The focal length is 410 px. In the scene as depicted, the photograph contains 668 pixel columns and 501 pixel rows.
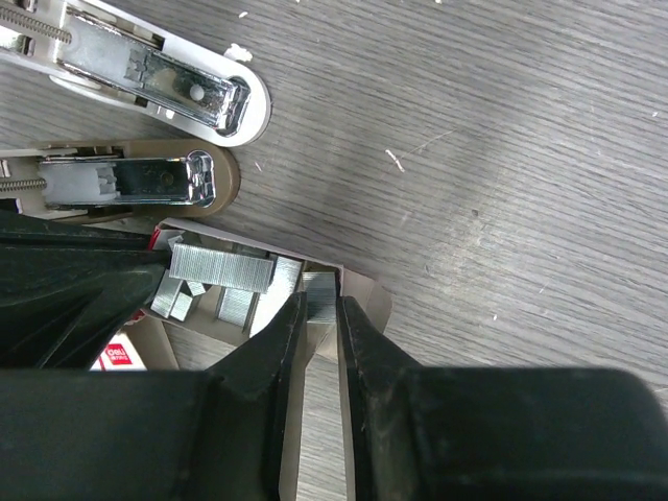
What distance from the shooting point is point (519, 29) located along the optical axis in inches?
5.06

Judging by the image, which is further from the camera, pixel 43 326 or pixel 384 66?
pixel 384 66

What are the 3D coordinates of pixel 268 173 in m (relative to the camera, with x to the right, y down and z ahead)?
(-0.022, -0.029, 0.149)

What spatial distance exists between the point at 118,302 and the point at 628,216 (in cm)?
17.6

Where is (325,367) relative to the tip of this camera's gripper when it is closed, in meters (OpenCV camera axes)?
(0.001, 0.028, 0.019)

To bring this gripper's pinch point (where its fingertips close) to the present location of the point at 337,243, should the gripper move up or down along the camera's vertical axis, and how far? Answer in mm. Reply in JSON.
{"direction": "up", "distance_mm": 22}

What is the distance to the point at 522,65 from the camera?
5.17 inches

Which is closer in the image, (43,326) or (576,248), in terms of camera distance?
(43,326)

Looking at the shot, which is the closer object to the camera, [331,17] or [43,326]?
[43,326]

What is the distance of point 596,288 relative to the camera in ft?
0.489

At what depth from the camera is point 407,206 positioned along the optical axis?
0.147 m

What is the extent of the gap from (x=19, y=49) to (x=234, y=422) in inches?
4.98

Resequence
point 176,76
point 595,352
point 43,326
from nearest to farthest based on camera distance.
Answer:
1. point 43,326
2. point 176,76
3. point 595,352

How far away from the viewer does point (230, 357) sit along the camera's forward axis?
0.293 feet

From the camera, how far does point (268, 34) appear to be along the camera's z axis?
13.6 centimetres

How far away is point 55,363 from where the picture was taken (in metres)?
0.119

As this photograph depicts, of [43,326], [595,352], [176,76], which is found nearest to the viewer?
[43,326]

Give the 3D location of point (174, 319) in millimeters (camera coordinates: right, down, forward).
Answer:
(-58, 24, 154)

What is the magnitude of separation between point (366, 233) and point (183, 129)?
0.250 feet

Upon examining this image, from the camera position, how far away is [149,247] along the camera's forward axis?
0.145 meters

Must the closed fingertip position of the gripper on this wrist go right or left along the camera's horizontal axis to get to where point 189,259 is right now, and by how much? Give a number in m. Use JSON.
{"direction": "left", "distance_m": 0.046}

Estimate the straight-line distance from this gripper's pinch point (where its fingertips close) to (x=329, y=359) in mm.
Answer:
31

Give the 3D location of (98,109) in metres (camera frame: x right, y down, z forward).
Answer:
(-0.084, -0.053, 0.148)

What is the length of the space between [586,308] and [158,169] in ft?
0.531

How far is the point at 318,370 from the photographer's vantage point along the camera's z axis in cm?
16.9

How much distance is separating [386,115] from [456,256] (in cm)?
5.6

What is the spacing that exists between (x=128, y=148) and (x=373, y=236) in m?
0.091
